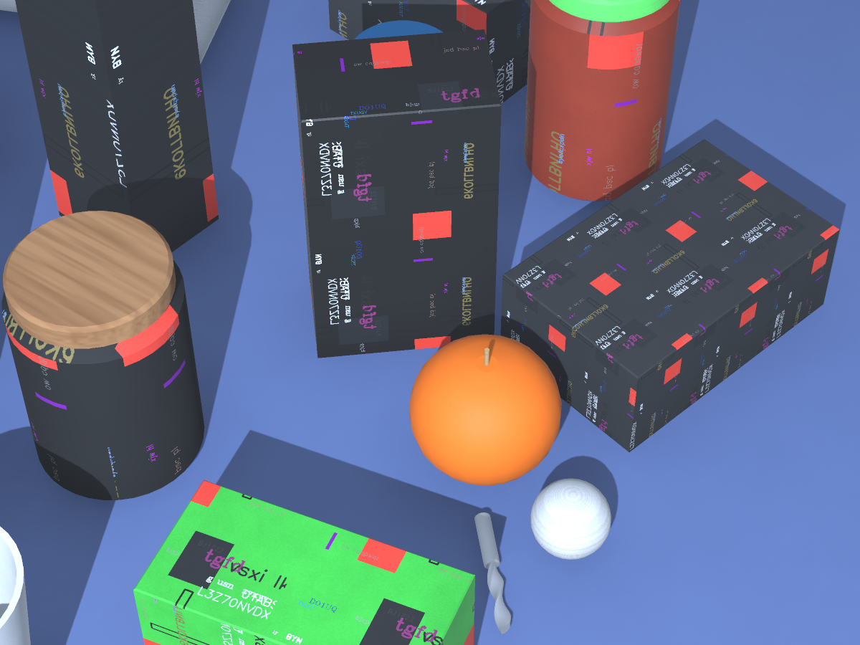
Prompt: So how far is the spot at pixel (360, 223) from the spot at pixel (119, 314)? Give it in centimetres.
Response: Roughly 14.5 cm.

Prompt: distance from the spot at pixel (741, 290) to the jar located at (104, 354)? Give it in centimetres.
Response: Close to 33.1 cm.

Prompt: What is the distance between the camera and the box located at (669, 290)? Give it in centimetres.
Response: Maybe 98.8 cm.

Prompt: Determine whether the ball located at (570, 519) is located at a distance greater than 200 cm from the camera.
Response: no

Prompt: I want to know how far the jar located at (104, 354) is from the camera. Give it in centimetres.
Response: It's 88.9 cm away.

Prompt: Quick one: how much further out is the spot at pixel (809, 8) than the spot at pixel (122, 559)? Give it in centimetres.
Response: 29.3 cm farther.

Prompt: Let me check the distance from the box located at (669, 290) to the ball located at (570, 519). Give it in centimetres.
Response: Looks like 14.2 cm.

